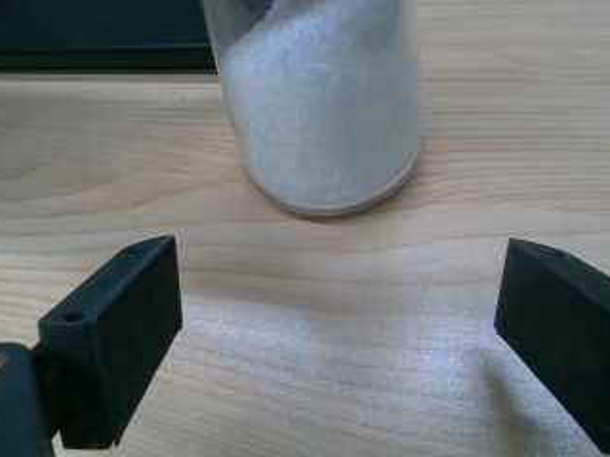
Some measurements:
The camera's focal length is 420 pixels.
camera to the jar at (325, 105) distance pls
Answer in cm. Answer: 13 centimetres
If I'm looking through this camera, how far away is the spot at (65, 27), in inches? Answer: 12 inches
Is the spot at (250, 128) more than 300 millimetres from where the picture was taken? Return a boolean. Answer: false
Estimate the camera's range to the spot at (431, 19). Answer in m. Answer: 0.26 metres
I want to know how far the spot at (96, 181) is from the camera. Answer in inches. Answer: 8 inches
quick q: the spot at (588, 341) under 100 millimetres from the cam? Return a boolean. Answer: true
